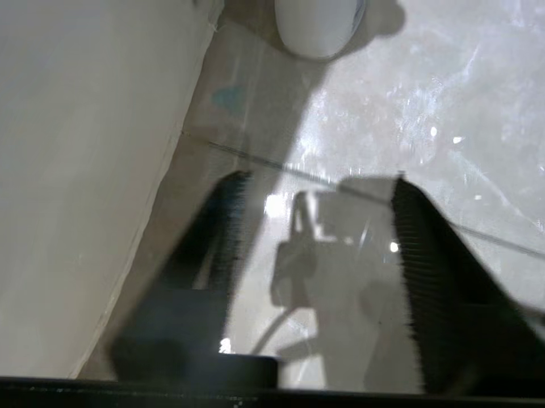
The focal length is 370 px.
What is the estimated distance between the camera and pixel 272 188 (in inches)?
10.90

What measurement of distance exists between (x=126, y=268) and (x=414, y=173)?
0.24m

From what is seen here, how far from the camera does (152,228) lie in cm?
30.0

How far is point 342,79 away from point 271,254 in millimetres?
143

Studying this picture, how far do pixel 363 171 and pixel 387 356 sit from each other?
5.47 inches

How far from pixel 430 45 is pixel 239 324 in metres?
0.25

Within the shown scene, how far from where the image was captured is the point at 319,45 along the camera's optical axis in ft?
0.89

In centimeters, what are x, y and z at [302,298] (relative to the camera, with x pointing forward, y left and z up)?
(27.4, -2.2, -7.2)

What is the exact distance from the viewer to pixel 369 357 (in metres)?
0.27

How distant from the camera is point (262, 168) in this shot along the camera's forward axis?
280mm

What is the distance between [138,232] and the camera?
30.3 centimetres

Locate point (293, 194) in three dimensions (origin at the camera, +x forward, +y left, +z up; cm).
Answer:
(27.5, -1.5, 0.8)

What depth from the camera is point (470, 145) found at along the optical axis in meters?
0.26

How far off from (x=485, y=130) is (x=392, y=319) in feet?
0.50

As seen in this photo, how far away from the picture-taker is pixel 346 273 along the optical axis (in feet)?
0.89

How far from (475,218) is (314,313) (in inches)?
5.39

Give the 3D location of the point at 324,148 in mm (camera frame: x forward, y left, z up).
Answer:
(273, -39, 42)

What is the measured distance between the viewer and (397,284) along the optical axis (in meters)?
0.27
